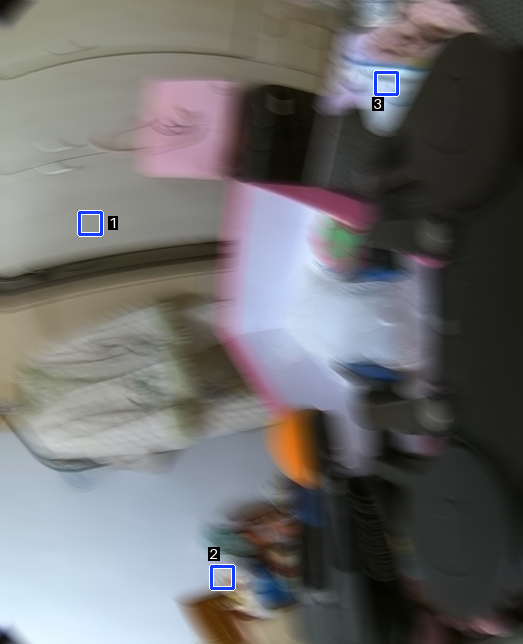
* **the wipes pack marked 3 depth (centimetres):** 17.1
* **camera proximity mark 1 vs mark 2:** mark 1
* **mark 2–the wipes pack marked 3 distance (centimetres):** 150.2
